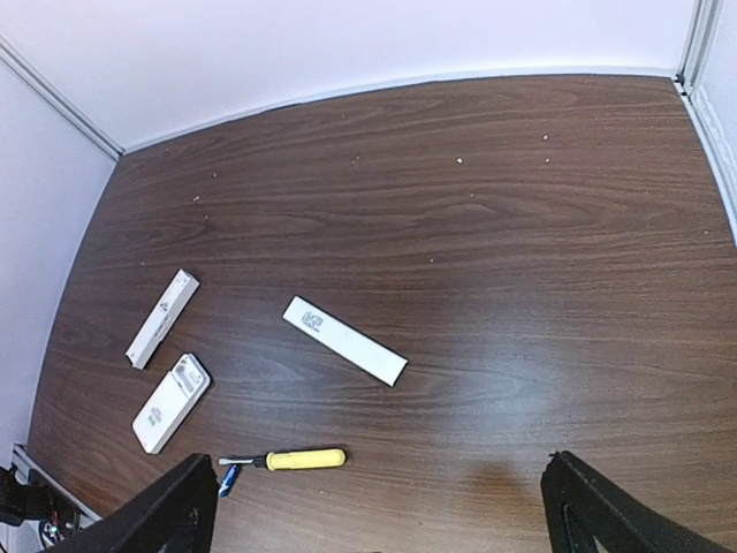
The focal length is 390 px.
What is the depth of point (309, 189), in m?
0.51
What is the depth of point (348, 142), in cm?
52.5
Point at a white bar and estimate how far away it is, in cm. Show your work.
Position in the image: (380, 362)
Edge pixels: (336, 353), (351, 328)
Apparent size = sqrt((351 - 336)^2 + (353 - 328)^2) = 29 px
Actual size ≈ 3.0 cm
Distance = focal length * actual size / apparent size = 390 * 3.0 / 29 = 40.3 cm
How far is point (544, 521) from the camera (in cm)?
27.2
